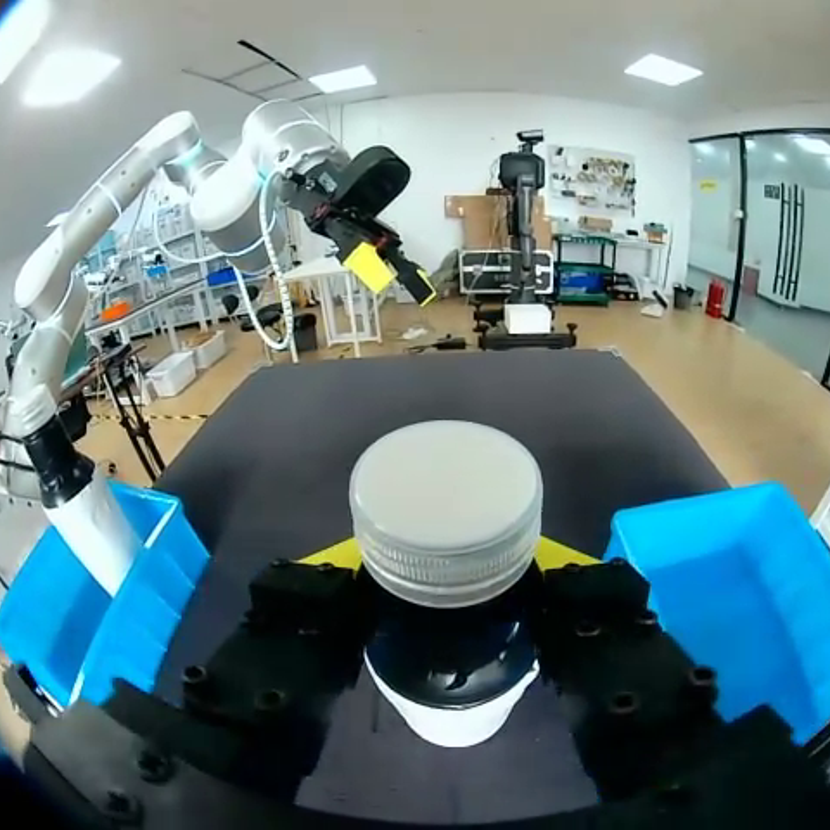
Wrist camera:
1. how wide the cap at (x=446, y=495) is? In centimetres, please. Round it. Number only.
4
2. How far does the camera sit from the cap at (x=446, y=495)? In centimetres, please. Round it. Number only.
7
